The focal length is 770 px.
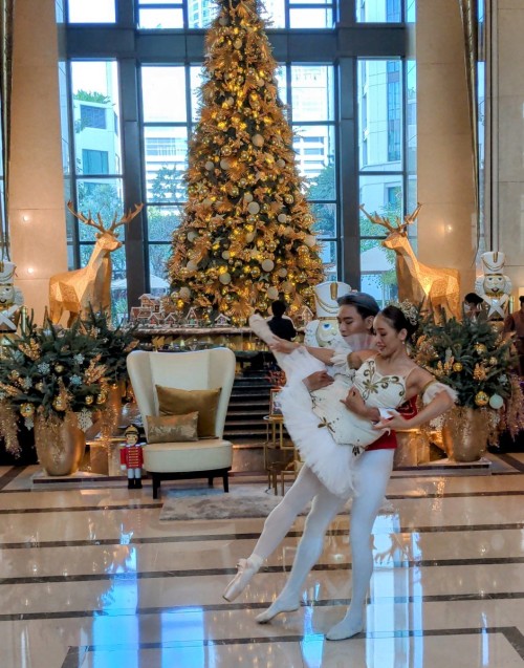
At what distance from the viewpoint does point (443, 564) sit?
4297 mm

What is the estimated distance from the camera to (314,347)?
349 centimetres

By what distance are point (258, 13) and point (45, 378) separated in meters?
7.14

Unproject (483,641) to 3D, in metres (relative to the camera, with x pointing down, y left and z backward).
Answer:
(1.31, -0.95, -3.31)

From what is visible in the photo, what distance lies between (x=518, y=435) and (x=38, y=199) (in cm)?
900

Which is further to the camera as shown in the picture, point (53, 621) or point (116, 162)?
point (116, 162)

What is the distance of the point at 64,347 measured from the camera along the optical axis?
6.41m

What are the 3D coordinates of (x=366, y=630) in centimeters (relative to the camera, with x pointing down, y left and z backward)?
(132, -46, -343)

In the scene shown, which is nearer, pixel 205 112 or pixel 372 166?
pixel 205 112

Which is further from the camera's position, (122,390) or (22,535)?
(122,390)

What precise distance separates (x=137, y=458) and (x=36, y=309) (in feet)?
24.3

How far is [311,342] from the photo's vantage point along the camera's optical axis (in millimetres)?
3762

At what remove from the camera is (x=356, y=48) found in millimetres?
14969

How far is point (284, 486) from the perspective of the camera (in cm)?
618

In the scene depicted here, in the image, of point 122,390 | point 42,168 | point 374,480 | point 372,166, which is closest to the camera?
point 374,480

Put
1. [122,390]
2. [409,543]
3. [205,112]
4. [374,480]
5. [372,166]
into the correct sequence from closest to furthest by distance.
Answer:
1. [374,480]
2. [409,543]
3. [122,390]
4. [205,112]
5. [372,166]

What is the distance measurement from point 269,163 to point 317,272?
167 cm

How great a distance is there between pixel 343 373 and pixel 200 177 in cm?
813

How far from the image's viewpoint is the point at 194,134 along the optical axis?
11234mm

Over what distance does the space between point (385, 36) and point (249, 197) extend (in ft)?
20.2

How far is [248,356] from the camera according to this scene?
984 centimetres

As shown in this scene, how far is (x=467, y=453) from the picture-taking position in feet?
21.8

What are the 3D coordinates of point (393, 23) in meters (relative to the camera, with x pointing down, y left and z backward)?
(-5.94, -2.52, -14.83)
